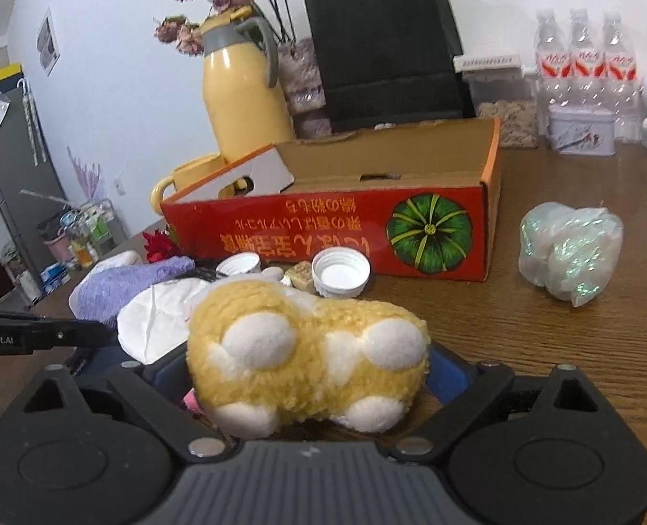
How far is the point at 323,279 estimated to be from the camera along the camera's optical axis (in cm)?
24.6

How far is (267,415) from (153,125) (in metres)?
1.329

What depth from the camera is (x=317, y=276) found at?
0.248 meters

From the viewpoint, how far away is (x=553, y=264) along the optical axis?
170mm

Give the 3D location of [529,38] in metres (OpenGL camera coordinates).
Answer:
(0.359, 0.382, -0.443)

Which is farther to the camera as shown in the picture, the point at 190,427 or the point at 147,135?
the point at 147,135

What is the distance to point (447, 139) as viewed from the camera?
0.388m

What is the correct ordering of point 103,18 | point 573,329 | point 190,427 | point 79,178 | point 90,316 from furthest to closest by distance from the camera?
point 79,178 → point 103,18 → point 90,316 → point 573,329 → point 190,427

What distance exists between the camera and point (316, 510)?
0.042 meters

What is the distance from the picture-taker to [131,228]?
1.670 m

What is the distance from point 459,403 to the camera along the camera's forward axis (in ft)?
0.233

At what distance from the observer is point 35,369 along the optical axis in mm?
258

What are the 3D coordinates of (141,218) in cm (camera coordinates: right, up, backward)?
(-87.4, 20.9, -154.2)

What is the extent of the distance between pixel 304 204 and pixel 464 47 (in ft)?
1.670

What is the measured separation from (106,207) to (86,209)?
12.9cm

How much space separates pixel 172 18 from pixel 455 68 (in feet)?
2.067

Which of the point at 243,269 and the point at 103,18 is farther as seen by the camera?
the point at 103,18
